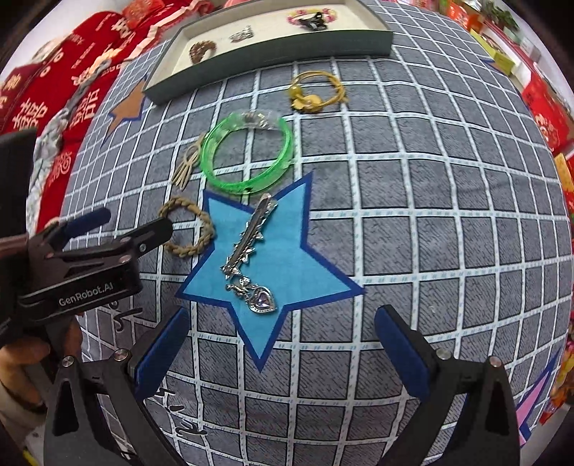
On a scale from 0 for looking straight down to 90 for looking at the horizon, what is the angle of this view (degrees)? 17°
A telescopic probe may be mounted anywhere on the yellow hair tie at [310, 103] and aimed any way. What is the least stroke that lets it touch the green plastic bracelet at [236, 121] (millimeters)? 17 mm
